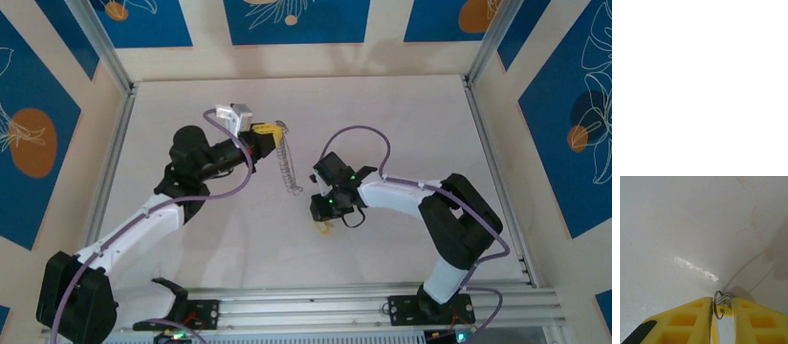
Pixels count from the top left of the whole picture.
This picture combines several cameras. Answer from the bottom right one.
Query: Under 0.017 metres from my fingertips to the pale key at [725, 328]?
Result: no
